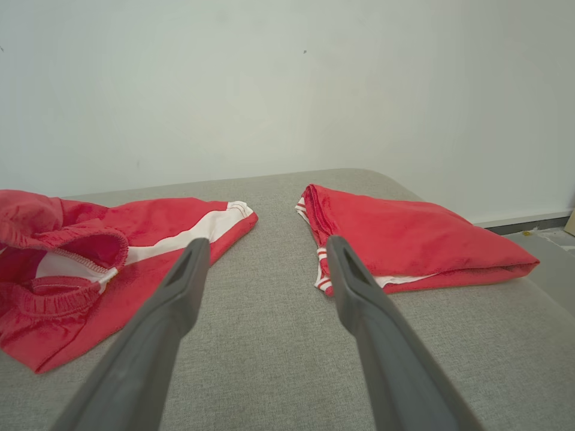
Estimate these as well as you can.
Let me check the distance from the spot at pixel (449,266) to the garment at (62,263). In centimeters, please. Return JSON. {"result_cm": 33.8}
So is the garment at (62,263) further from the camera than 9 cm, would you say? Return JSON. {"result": true}
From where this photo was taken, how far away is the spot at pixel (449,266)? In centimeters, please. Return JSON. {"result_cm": 27.8}
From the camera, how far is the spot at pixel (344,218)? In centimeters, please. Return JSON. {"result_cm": 32.8}
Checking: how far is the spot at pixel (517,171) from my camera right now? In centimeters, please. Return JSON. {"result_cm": 84.1}
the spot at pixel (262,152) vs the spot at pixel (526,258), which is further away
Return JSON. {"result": "spot at pixel (262,152)"}
